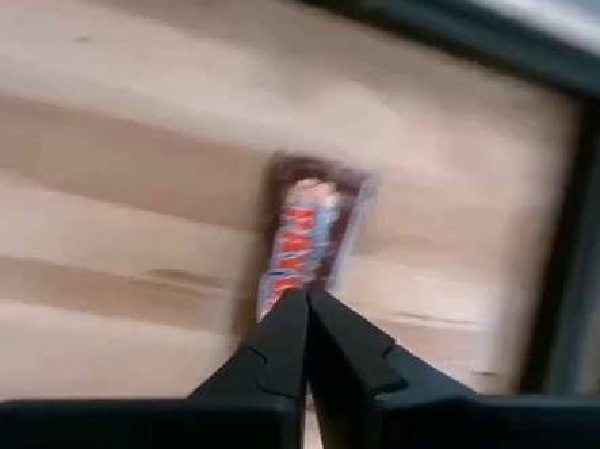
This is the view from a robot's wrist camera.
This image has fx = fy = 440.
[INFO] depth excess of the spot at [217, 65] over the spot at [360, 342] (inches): 3.9
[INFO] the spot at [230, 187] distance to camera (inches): 7.1
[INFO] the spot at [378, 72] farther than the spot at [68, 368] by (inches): 1.5
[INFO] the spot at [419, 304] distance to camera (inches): 8.4
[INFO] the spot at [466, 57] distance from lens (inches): 8.3
